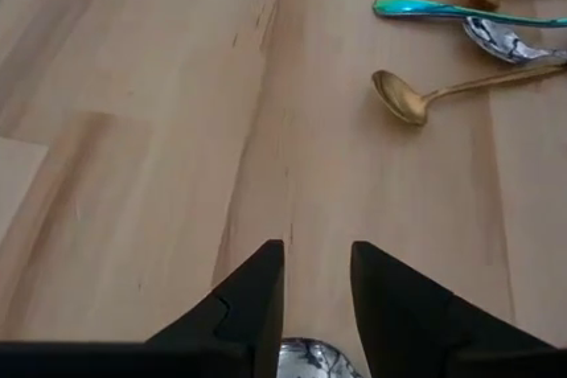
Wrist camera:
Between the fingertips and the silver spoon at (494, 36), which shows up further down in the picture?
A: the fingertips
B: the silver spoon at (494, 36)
A
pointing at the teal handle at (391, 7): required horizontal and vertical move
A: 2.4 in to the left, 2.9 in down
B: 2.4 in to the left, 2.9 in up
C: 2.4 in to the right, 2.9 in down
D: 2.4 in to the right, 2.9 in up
D
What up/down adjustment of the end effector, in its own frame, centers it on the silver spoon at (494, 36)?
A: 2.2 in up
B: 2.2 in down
A
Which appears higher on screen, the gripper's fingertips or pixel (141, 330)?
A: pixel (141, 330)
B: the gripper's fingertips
B
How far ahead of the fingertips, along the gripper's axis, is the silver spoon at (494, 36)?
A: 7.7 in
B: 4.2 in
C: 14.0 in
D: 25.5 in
A
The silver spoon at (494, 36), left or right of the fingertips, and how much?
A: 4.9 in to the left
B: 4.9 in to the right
B
